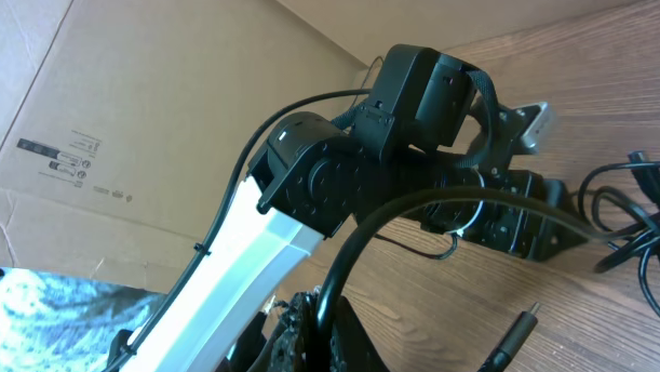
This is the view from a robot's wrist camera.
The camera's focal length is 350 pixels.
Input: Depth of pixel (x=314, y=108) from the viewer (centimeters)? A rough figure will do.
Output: Looks like 98 centimeters.
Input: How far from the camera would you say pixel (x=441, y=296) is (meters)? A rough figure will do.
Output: 0.56 meters or so.
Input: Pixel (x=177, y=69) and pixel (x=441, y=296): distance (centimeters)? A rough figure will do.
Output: I'd say 73 centimeters.
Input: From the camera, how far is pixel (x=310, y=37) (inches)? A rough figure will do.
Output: Roughly 37 inches from the viewpoint.
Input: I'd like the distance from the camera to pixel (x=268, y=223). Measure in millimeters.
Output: Looks like 217 millimeters.
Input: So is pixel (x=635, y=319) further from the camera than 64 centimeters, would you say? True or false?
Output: false
